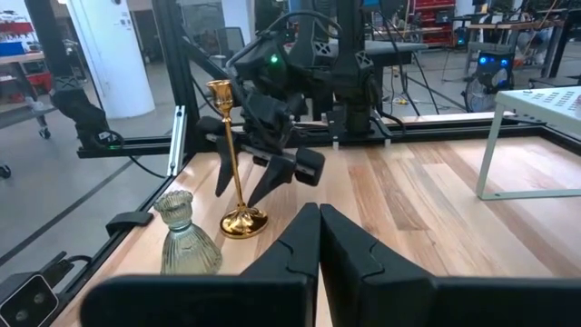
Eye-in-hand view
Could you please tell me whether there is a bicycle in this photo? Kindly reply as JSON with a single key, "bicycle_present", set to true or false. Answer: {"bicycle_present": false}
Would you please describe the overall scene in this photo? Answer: A wooden tabletop in a workshop or lab holds a shiny gold candlestick and a ribbed glass object, with a black robot arm reaching in from behind. The dark jaws of a gripper are visible in the foreground. Behind the table are a grey floor, a white column, cables and other equipment.
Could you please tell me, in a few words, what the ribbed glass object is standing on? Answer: The wooden tabletop.
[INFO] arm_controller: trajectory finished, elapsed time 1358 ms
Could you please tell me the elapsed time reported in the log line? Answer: The reported elapsed time is 1358 ms.
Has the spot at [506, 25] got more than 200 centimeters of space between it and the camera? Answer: yep
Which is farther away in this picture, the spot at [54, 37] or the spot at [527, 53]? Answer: spot at [527, 53]
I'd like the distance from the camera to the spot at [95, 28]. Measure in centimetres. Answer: 299.6
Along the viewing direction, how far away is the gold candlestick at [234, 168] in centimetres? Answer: 38.3
